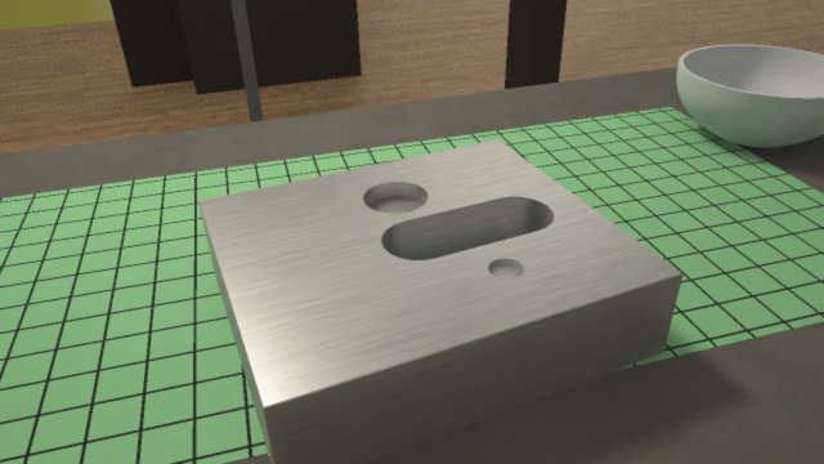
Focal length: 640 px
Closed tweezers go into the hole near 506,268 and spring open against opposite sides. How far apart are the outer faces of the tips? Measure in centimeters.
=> 1.7
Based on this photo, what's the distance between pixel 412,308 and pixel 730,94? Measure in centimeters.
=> 35.5
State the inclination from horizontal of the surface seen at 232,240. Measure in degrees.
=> 0
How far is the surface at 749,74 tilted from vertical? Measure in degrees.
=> 23
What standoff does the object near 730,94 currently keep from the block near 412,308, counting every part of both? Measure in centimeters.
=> 19.7
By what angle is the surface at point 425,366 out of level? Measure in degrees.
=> 90
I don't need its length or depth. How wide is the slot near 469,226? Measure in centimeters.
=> 4.0
